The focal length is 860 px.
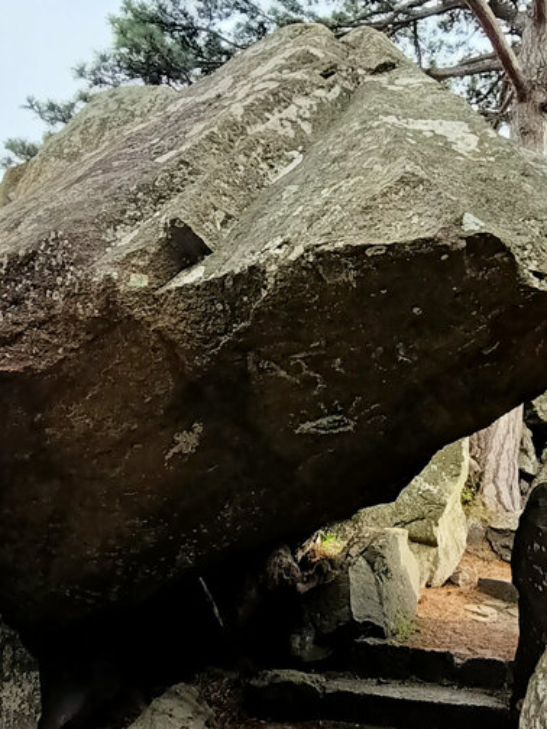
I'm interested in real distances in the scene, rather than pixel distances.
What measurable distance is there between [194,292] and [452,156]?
4.07ft

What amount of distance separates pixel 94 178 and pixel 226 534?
1.98 metres

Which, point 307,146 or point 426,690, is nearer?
point 307,146

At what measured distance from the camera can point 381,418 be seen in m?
4.03

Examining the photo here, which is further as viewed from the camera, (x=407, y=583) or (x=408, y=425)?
(x=407, y=583)

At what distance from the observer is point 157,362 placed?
12.7 ft

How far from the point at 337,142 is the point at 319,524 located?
216cm

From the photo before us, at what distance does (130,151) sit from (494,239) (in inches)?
86.0

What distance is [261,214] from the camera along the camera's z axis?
3798mm

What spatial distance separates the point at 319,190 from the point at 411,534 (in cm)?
661

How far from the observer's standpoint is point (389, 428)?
162 inches

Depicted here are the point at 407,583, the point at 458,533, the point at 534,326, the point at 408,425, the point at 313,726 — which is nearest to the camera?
the point at 534,326

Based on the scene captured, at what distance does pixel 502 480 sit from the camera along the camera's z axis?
11.4 meters

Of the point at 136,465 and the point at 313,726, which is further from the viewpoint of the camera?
the point at 313,726

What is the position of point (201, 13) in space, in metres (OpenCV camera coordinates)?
(-0.95, -4.70, 11.23)

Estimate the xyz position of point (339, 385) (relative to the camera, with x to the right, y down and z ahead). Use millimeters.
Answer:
(301, 80, 3844)

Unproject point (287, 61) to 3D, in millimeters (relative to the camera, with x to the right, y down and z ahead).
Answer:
(74, -1665, 4580)

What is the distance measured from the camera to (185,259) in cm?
377

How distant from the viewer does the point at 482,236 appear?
3.13 meters

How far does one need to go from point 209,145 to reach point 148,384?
3.82 feet

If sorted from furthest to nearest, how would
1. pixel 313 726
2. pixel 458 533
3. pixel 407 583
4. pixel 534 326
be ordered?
1. pixel 458 533
2. pixel 407 583
3. pixel 313 726
4. pixel 534 326

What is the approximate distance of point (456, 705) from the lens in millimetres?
5772

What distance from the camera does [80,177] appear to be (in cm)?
459
